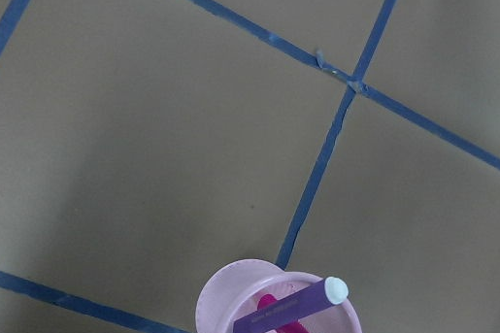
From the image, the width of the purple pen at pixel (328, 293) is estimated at 0.6 inches.
